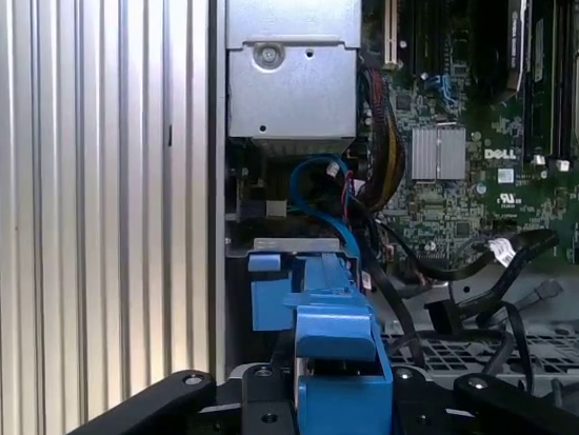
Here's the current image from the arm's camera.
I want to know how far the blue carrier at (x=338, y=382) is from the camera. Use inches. 4.1
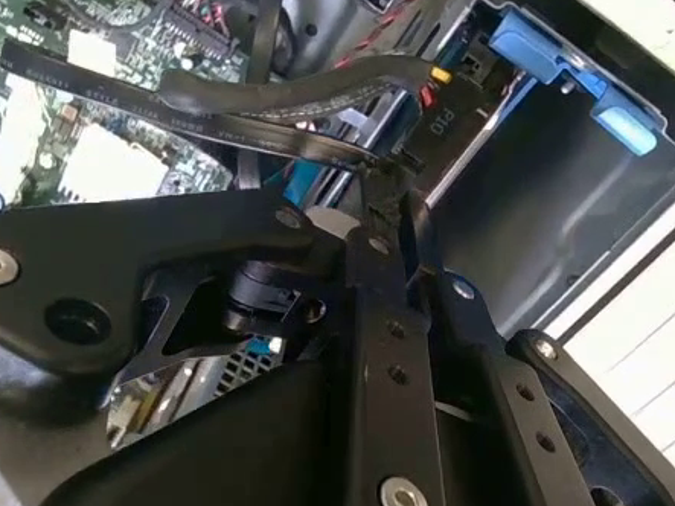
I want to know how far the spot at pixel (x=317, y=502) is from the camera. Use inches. 2.7
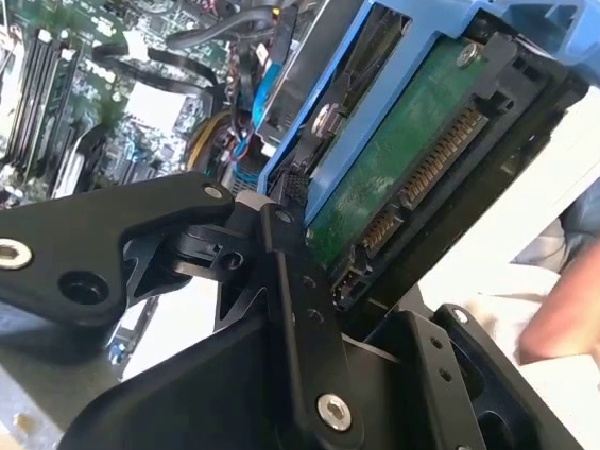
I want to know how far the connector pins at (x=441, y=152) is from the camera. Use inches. 3.7
